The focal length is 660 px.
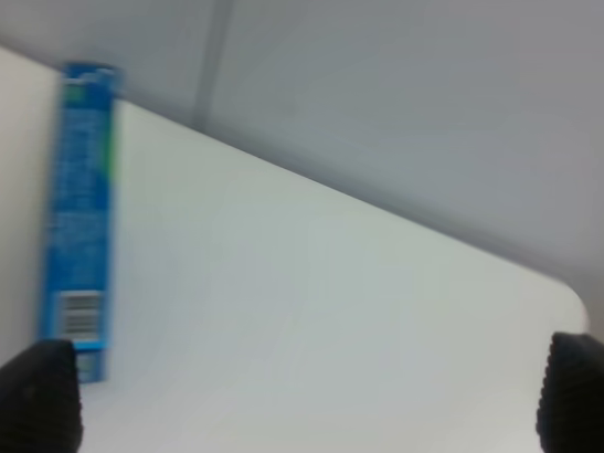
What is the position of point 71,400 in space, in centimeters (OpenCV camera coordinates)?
(-3.9, 3.0, 11.5)

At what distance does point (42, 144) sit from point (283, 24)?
0.219 meters

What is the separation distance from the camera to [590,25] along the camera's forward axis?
392 millimetres

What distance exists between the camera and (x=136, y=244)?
506 millimetres

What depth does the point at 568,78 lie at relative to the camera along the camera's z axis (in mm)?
424

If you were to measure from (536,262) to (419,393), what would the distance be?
172 millimetres

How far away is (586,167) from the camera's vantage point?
48.1 cm

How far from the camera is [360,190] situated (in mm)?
571

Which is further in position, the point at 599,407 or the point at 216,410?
the point at 216,410

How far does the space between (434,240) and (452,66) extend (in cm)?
18.6

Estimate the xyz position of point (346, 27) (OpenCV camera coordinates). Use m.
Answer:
(0.029, -0.129, 0.429)

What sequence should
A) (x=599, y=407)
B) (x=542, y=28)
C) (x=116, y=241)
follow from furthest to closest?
(x=116, y=241) → (x=542, y=28) → (x=599, y=407)

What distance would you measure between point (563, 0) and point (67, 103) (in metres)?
0.342

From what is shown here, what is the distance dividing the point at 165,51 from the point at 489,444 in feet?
1.246

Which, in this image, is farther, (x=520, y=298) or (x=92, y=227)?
(x=520, y=298)

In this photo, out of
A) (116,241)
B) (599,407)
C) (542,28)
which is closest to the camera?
(599,407)

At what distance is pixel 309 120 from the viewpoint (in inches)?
20.32

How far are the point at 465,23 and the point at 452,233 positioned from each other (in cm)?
22.1

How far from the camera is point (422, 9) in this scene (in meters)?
0.411

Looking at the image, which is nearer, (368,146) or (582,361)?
(582,361)

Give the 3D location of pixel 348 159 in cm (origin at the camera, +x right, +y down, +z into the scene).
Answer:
(3.8, -5.5, 54.2)

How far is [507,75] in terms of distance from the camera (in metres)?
0.435

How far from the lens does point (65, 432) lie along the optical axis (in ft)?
0.368
